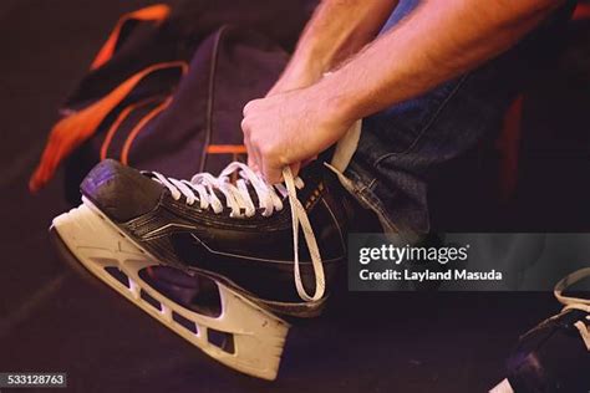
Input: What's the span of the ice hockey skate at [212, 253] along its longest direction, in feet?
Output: Somewhere around 1.0 ft.
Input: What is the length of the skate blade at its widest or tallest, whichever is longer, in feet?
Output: Maybe 1.0 ft.
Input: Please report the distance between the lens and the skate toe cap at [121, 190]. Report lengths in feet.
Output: Somewhere near 4.8 ft.
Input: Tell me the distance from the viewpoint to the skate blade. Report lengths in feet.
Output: The depth is 5.1 ft.
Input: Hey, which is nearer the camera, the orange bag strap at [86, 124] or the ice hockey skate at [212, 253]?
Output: The ice hockey skate is closest.
